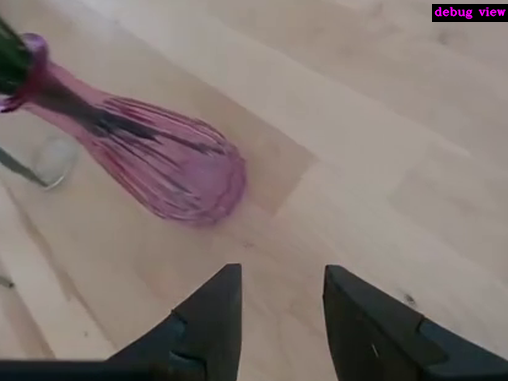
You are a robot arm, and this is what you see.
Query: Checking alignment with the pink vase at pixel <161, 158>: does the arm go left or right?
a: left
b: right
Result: a
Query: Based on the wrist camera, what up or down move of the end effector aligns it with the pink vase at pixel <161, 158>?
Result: up: 6 mm
